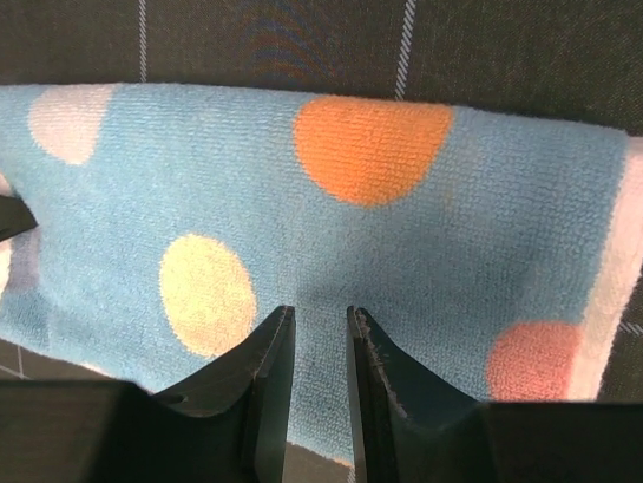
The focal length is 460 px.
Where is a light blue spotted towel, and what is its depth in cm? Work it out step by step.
Position in the image: (196, 208)
Opposite edges: (291, 439), (320, 96)
Span in the image = √((320 − 291)² + (439 − 96)²) = 344 px
Actual span ≈ 11.7 cm
Depth = focal length × actual span / span in the image = 460 × 11.7 / 344 = 15.6 cm
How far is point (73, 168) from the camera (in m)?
0.192
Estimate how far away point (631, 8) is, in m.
0.115
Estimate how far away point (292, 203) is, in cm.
15.1
